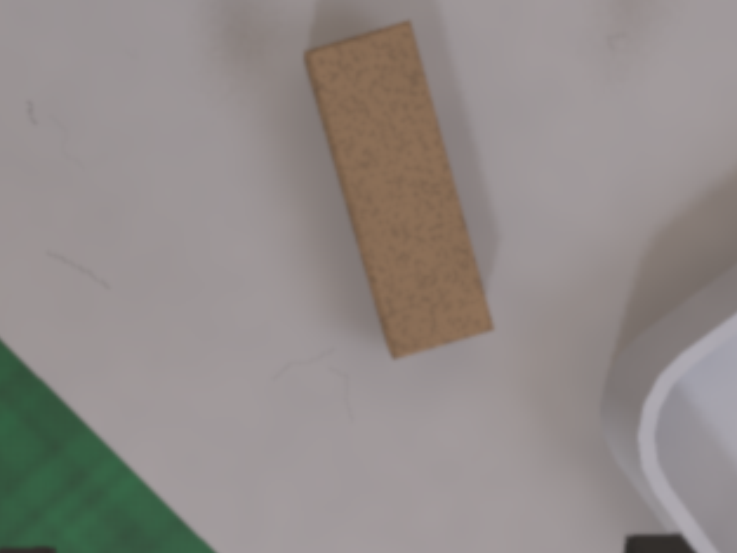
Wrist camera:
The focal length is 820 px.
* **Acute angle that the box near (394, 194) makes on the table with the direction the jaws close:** 75°
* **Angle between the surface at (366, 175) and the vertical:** 90°
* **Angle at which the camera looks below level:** 83°
